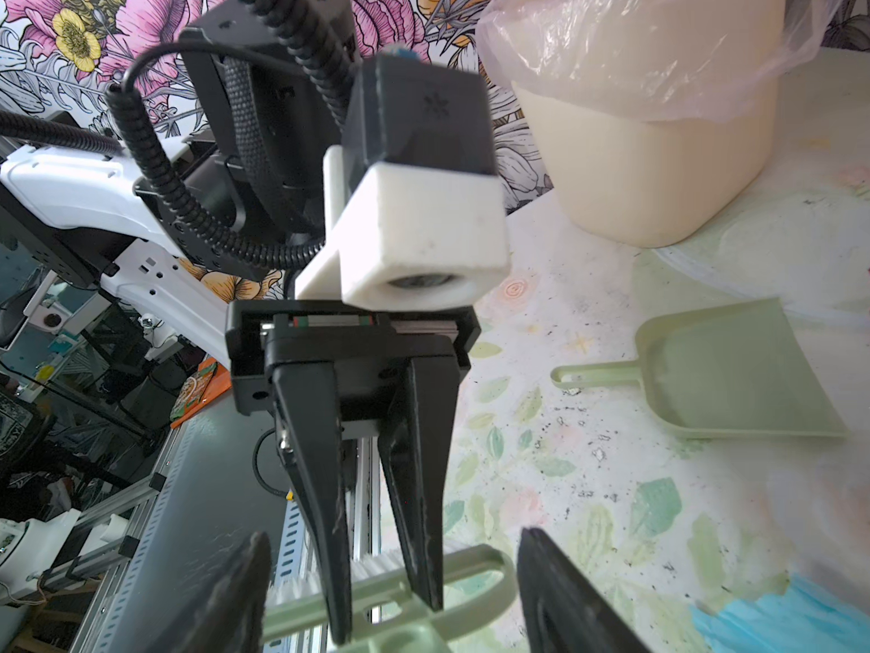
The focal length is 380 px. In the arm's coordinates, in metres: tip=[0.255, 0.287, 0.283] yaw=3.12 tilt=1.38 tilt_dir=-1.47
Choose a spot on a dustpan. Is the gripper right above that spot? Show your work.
Dustpan: at (723, 373)
Where the gripper would land: (464, 603)
Gap right in the picture ~ 0.172 m
Gap up in the picture ~ 0.187 m
Picture right, in the arm's axes = (cos(yaw), sin(yaw)) = (cos(3.12), sin(3.12)) = (-1.000, 0.022)
Picture up, in the arm's axes = (-sin(yaw), cos(yaw)) = (-0.022, -1.000)
Move = gap right * picture right + gap up * picture up = 0.172 * (-1.000, 0.022) + 0.187 * (-0.022, -1.000) = (-0.176, -0.183) m
New position = tip + move = (0.255, 0.287) + (-0.176, -0.183) = (0.079, 0.104) m
Length of the move = sqrt((-0.176)**2 + (-0.183)**2) = 0.254 m
Lined up (within 0.02 m)? 0.254 >= 0.02, so no
